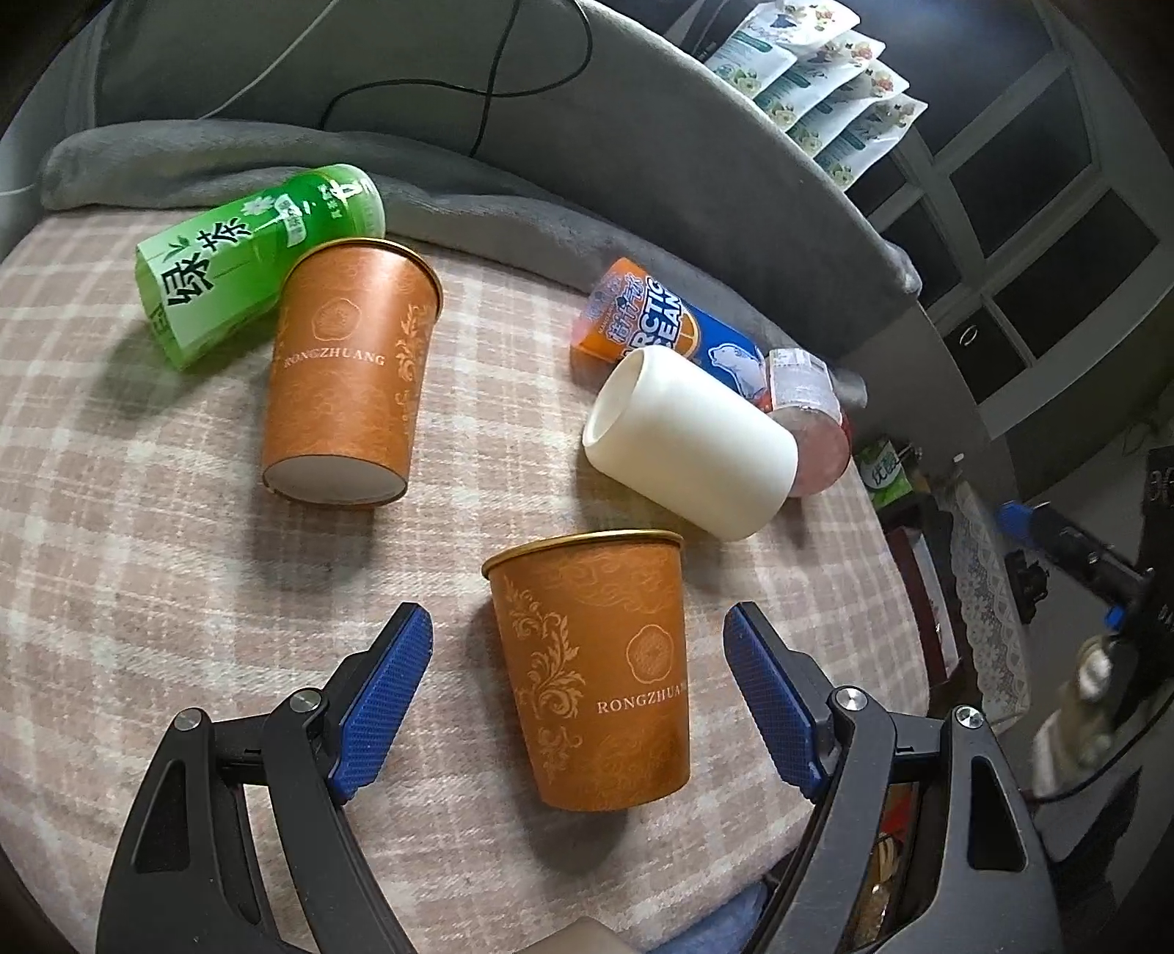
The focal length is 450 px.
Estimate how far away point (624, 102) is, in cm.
22.2
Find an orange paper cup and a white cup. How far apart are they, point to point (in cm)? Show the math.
Orange paper cup: pixel (360, 303), depth ≈ 13.1 cm
White cup: pixel (666, 428), depth ≈ 19.5 cm
Difference in the image plane ≈ 11.8 cm
Depth difference = 19.5 − 13.1 = 6.4 cm
Distance = √(difference in the image plane² + depth difference²) = √(11.8² + 6.4²) = 13.4 cm
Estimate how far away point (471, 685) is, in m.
0.152
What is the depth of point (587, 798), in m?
0.111
